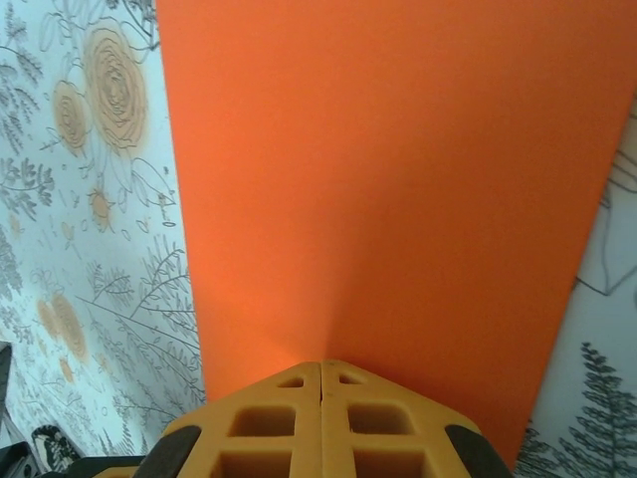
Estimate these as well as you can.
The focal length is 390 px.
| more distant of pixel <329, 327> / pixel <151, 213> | Pixel <151, 213> |
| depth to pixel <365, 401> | 7.2 centimeters |
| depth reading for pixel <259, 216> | 9.3 centimeters |
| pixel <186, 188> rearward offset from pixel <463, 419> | 4.1 centimeters |
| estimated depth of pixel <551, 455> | 7.2 centimeters |
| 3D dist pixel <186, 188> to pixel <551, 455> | 10.2 centimeters |
